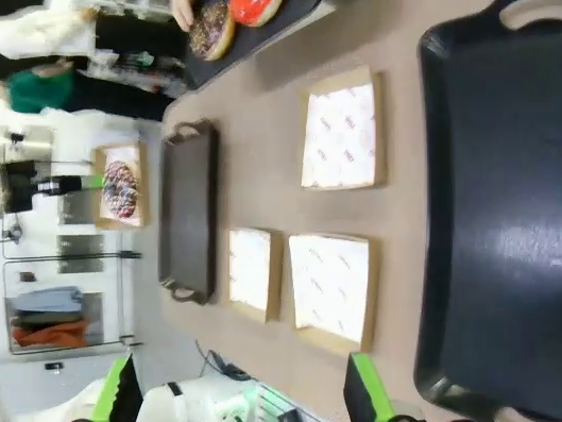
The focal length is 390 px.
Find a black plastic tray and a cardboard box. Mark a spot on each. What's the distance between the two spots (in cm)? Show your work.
Black plastic tray: pixel (187, 237), depth ≈ 88.3 cm
Cardboard box: pixel (334, 268), depth ≈ 48.7 cm
Difference in the image plane ≈ 24.6 cm
Depth difference = 88.3 - 48.7 = 39.6 cm
Straight-line distance = sqrt(difference in the image plane^2 + depth difference^2) = sqrt(24.6^2 + 39.6^2) = 46.6 cm
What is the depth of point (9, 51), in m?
1.681
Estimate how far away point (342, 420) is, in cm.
48.1
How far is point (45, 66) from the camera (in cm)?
225.7
